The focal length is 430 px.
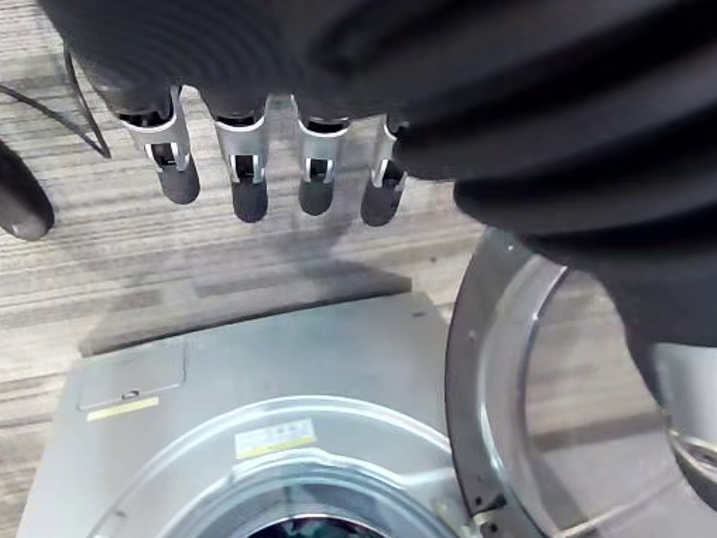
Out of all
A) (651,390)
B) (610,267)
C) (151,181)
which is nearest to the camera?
(610,267)

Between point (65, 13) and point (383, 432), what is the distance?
462 mm

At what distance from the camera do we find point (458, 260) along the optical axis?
76.4cm

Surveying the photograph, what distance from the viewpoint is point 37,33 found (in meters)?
0.432

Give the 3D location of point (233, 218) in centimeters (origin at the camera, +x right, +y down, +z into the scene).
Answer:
(-18.3, -7.4, 60.9)

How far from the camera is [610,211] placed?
0.063m

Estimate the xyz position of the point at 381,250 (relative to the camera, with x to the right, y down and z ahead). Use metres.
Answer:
(0.037, -0.031, 0.710)

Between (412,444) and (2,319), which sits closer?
(412,444)

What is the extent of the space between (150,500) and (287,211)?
1.296 feet

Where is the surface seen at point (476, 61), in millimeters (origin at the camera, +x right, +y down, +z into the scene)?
(17, -30, 62)

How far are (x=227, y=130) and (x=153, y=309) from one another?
58.0 centimetres

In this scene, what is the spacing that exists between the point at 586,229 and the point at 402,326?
20.29 inches

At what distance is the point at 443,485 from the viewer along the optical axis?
42.9 centimetres

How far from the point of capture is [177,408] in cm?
50.4

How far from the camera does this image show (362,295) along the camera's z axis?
744 millimetres

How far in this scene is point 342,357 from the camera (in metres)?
0.539

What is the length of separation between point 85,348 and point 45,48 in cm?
44.8

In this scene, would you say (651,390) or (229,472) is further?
(229,472)

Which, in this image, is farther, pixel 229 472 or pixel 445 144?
pixel 229 472

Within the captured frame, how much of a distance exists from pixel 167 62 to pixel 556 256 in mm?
79

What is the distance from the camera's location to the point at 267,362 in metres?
0.550

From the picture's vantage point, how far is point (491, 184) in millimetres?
78

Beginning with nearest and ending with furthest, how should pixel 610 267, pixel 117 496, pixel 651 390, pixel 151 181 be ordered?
pixel 610 267
pixel 651 390
pixel 117 496
pixel 151 181
